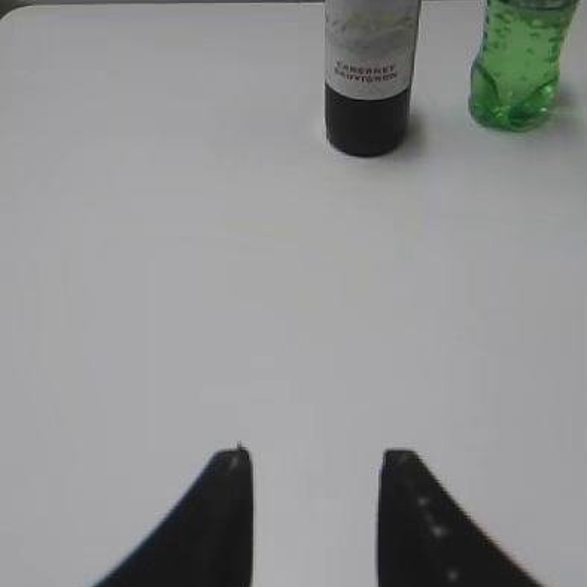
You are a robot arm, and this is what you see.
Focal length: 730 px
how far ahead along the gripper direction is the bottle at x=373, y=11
Around 41.2 centimeters

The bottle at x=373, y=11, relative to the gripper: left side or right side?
Right

